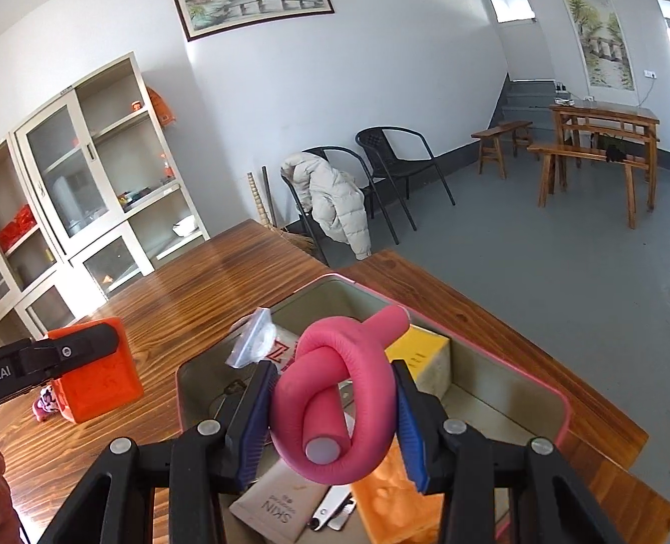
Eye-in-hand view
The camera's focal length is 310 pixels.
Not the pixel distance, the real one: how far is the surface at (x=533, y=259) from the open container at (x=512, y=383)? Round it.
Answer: ~176 centimetres
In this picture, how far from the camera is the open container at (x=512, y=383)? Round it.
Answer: The open container at (x=512, y=383) sits about 15 centimetres away.
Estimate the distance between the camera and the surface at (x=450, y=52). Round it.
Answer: About 276 centimetres.
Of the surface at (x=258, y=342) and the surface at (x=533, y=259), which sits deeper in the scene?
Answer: It would be the surface at (x=533, y=259).
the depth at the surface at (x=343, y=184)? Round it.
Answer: Maybe 189 centimetres.
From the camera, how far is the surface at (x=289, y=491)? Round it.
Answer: Estimated at 16 centimetres.
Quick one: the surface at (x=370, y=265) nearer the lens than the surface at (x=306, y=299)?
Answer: No
